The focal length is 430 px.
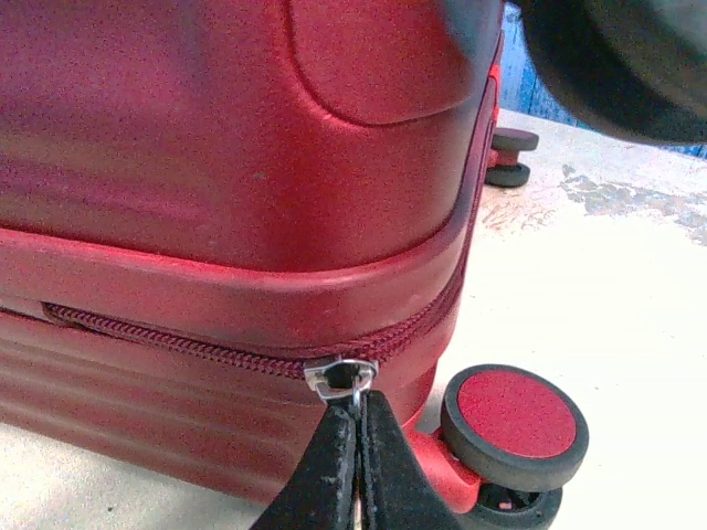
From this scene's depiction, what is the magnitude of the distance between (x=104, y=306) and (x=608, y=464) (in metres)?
0.223

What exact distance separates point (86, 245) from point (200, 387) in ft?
0.173

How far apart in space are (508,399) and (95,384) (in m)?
0.155

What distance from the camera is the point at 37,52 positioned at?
0.258 feet

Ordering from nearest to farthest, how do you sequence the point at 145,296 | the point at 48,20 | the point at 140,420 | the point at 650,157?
the point at 48,20 < the point at 145,296 < the point at 140,420 < the point at 650,157

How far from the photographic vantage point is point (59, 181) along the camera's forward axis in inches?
3.69

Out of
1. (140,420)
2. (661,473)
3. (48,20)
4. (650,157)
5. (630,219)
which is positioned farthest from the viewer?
(650,157)

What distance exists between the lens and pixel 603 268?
0.330 meters

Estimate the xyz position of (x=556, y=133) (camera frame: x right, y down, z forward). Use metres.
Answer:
(0.272, -0.179, 0.580)

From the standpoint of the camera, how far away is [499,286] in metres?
0.310

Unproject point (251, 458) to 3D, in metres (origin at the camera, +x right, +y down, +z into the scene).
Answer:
(-0.037, 0.068, 0.151)

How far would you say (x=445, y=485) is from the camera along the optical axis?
6.08 inches

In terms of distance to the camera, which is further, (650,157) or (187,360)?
(650,157)

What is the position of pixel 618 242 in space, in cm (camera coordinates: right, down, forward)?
(22.1, -2.0, 36.1)

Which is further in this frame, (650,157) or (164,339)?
(650,157)

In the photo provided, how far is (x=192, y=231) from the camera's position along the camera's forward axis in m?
0.091

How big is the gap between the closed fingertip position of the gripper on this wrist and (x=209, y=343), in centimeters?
4.4

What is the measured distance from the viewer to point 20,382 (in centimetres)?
17.2

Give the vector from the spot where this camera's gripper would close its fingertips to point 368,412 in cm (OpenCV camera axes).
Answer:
(0.2, -0.6, -1.5)

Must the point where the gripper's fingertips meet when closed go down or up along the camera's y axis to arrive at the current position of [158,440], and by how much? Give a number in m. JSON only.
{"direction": "down", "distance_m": 0.034}

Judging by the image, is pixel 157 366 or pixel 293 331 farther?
pixel 157 366

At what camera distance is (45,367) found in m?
0.157

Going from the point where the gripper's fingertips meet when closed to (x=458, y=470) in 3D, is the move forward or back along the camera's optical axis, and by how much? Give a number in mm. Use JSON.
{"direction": "forward", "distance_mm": 61}

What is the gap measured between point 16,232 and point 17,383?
0.102 meters

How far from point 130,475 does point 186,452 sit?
0.175 ft

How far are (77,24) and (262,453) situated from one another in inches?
5.07

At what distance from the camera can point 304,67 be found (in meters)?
0.069
